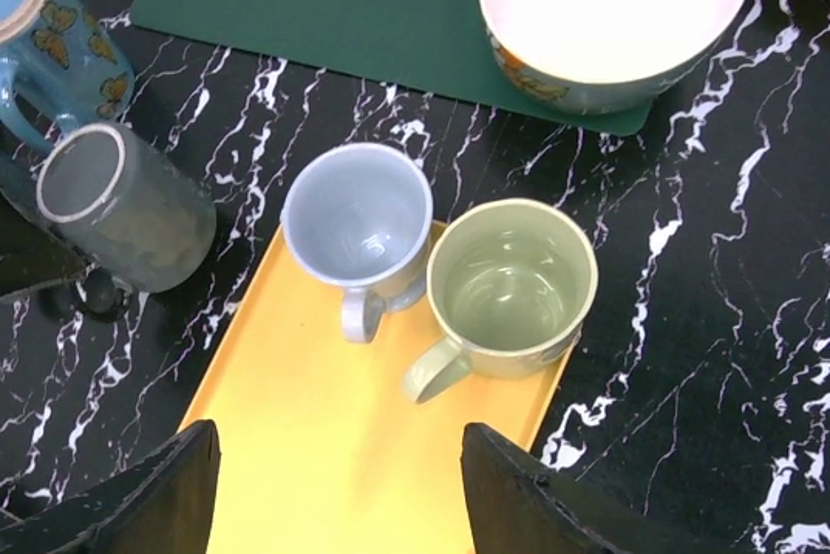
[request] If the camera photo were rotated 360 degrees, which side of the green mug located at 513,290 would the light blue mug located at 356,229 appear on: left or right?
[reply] left
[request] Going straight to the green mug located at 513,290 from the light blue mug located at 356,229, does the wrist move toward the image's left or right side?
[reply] right
